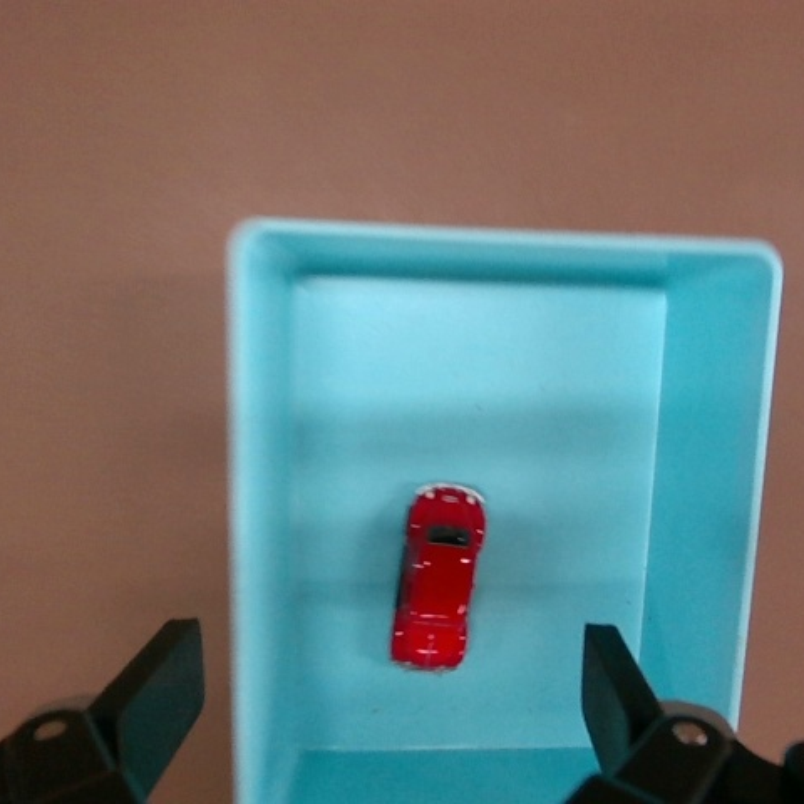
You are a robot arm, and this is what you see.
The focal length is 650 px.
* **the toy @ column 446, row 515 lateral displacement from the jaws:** Right: 1.6cm.
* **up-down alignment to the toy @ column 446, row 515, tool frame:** Down: 2.7cm.
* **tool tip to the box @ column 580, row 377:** 25.6cm.
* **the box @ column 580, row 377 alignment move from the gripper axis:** Right: 9.6cm, up: 4.9cm.
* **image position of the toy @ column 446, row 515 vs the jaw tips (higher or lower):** Higher.
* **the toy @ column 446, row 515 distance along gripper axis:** 20.4cm.
